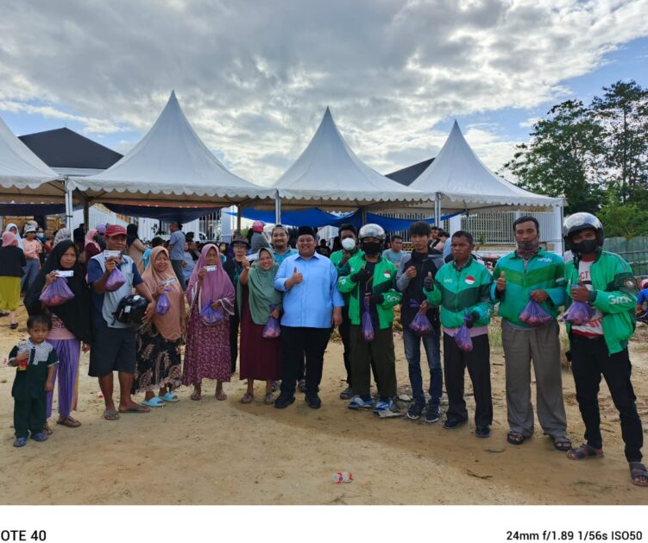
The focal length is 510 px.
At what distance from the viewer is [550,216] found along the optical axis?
61.9 ft

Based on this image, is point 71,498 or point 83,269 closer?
point 71,498

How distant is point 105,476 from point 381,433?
2050 millimetres

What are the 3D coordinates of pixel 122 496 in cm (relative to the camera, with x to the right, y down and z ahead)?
(-116, 130, 290)

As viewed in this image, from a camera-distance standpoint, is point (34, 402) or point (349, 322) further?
point (349, 322)

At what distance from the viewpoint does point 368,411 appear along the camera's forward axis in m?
4.65

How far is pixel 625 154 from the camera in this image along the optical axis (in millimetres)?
24828

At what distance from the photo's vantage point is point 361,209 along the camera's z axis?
42.6 ft

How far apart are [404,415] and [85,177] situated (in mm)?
6963

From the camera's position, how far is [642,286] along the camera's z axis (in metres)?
10.2

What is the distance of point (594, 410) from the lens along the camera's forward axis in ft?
11.5

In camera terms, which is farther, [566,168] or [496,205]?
[566,168]

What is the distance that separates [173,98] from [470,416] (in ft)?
29.6

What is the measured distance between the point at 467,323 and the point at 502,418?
4.05 feet

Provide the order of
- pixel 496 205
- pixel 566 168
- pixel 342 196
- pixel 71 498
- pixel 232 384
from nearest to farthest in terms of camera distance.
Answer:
pixel 71 498, pixel 232 384, pixel 342 196, pixel 496 205, pixel 566 168

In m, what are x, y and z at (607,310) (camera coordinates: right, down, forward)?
(1.76, 0.24, 3.16)

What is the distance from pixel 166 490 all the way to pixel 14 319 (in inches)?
282

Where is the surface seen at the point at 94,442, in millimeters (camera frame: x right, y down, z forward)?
(-1750, 1303, 3818)

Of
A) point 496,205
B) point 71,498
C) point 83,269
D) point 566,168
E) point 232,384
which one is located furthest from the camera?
point 566,168

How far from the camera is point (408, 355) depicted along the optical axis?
14.4 ft

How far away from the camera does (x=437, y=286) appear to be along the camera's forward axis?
4.06 metres

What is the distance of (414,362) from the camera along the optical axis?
437 cm

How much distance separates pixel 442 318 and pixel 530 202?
819cm
